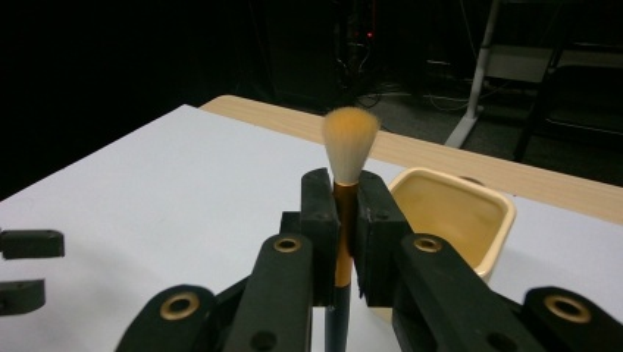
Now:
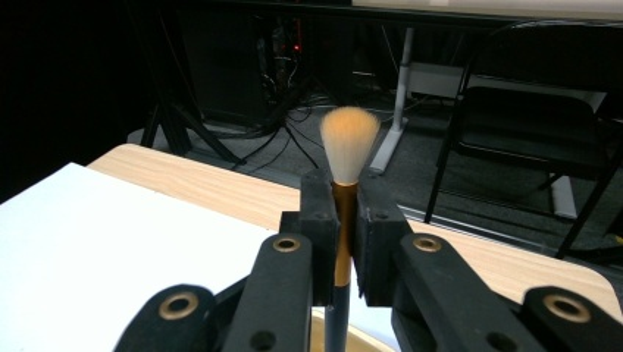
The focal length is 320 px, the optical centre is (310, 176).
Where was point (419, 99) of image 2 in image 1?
[498, 86]
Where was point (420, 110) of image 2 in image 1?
[498, 99]
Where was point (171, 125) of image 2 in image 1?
hidden
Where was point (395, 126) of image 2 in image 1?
[470, 113]
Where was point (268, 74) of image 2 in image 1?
[341, 58]
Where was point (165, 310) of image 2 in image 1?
on the gripper
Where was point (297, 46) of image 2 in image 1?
[370, 33]
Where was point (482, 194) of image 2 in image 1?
hidden
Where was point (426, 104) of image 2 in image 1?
[505, 93]
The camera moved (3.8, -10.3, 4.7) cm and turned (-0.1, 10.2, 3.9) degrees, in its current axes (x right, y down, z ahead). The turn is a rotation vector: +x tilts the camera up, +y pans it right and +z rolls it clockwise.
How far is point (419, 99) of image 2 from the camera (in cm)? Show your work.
Same point in image 1: (498, 86)
Lens distortion: small
With the camera's turn undone = (498, 86) rotated by (0.1, -10.2, -3.9) degrees = (422, 83)
Parallax in y = 83 - 99 = -16 px
Pixels from centre = 83 - 176 = -93 px
Depth = (focal length * move down - pixels from centre * move ahead) / parallax = (320 * (-10.3) - (-93) * 4.7) / (-16) = (-3296 - (-437.1)) / (-16) = -2858.9 / (-16) = 178.7 cm
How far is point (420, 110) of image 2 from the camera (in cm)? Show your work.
Same point in image 1: (498, 99)
Lens distortion: small
With the camera's turn undone = (498, 99) rotated by (0.1, -10.2, -3.9) degrees = (423, 95)
Parallax in y = 95 - 110 = -15 px
Pixels from centre = 95 - 176 = -81 px
Depth = (focal length * move down - pixels from centre * move ahead) / parallax = (320 * (-10.3) - (-81) * 4.7) / (-15) = (-3296 - (-380.7)) / (-15) = -2915.3 / (-15) = 194.4 cm
